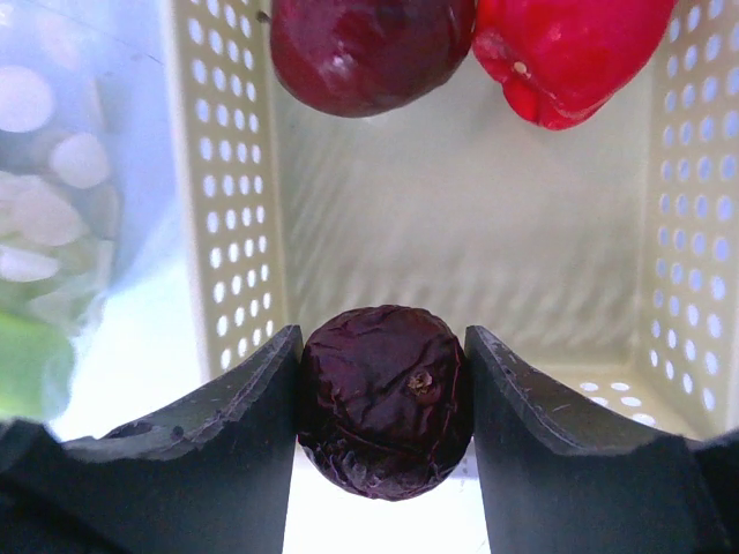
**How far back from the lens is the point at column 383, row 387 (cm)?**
10.9

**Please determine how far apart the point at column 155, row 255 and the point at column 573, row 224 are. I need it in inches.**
9.1

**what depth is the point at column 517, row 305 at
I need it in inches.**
10.3

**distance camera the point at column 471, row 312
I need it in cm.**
26.5

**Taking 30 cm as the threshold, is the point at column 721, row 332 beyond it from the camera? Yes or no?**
No.

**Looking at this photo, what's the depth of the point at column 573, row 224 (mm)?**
249

